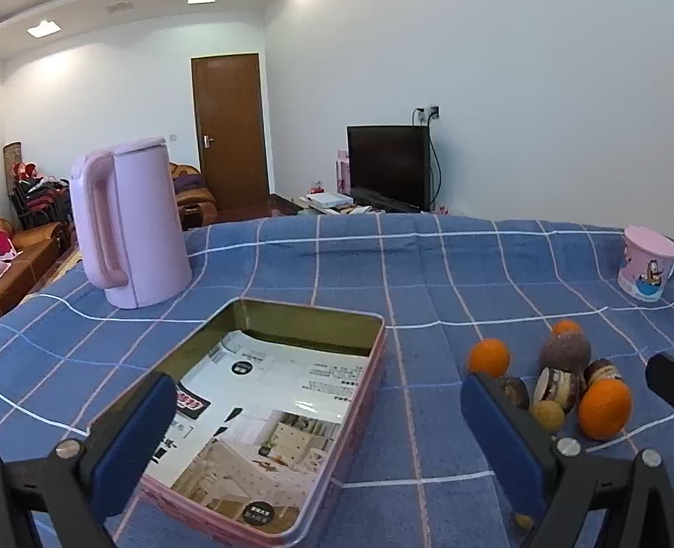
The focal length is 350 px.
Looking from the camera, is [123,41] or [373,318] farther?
[123,41]

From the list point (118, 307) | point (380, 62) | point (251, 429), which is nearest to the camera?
point (251, 429)

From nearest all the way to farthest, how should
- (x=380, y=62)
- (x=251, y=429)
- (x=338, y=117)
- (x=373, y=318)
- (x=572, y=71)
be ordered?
(x=251, y=429) < (x=373, y=318) < (x=572, y=71) < (x=380, y=62) < (x=338, y=117)

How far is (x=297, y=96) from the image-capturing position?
313.9cm

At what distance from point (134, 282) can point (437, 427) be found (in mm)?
387

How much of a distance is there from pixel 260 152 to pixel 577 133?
390.0 cm

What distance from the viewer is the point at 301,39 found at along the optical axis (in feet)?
9.025

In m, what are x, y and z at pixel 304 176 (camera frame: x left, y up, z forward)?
(0.325, 0.999, 3.415)

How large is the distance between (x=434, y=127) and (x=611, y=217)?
1.042 m

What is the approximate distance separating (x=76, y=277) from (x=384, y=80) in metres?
2.053

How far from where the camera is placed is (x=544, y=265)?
0.447 metres

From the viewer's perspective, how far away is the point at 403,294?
0.413m

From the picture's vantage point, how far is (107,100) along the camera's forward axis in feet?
10.011

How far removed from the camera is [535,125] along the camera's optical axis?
113.1 cm

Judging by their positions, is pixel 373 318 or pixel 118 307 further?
pixel 118 307

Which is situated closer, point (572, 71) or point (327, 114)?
point (572, 71)

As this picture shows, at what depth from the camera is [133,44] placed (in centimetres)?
295.9

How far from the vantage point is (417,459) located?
19.9cm

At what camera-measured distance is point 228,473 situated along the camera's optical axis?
189 millimetres

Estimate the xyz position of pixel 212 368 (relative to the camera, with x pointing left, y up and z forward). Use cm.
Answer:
(11.0, -8.5, 28.5)

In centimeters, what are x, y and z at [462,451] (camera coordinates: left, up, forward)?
(-8.7, -11.9, 20.0)

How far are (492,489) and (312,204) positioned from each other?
2.266 metres

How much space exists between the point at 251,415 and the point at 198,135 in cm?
428.8
